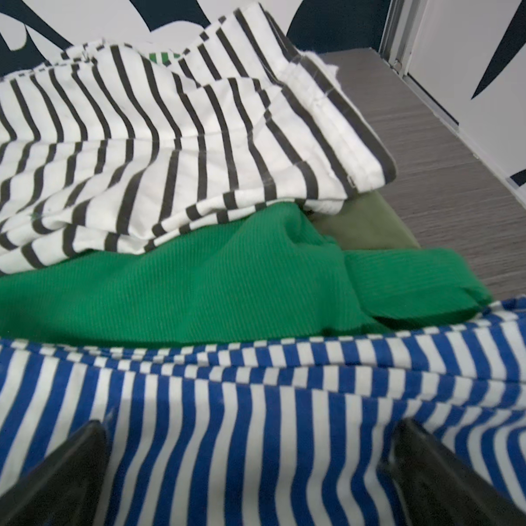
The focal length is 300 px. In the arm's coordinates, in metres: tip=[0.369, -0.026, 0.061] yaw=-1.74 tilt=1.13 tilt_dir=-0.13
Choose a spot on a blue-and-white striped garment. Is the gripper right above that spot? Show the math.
Blue-and-white striped garment: pixel (261, 387)
Where the gripper would land: (265, 433)
Error right in the image ~ -0.001 m
Error up in the image ~ 0.013 m
Image right, in the arm's axes = (cos(yaw), sin(yaw)) = (cos(-1.74), sin(-1.74)) = (-0.168, -0.986)
Image up, in the arm's axes = (-sin(yaw), cos(yaw)) = (0.986, -0.168)
Move = error right * image right + error up * image up = -0.001 * (-0.168, -0.986) + 0.013 * (0.986, -0.168) = (0.013, -0.001) m
Goal = tip + move = (0.369, -0.026) + (0.013, -0.001) = (0.382, -0.027) m
Length of the move = sqrt(0.013**2 + (-0.001)**2) = 0.013 m
Lined up (within 0.02 m)? 0.013 < 0.02, so yes
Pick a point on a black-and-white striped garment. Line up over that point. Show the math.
Black-and-white striped garment: pixel (147, 159)
Where the gripper would land: (265, 433)
Error right in the image ~ -0.079 m
Error up in the image ~ 0.151 m
Image right, in the arm's axes = (cos(yaw), sin(yaw)) = (cos(-1.74), sin(-1.74)) = (-0.168, -0.986)
Image up, in the arm's axes = (-sin(yaw), cos(yaw)) = (0.986, -0.168)
Move = error right * image right + error up * image up = -0.079 * (-0.168, -0.986) + 0.151 * (0.986, -0.168) = (0.162, 0.053) m
Goal = tip + move = (0.369, -0.026) + (0.162, 0.053) = (0.531, 0.027) m
Length of the move = sqrt(0.162**2 + 0.053**2) = 0.170 m
Already lined up (within 0.02 m)? 0.170 >= 0.02, so no
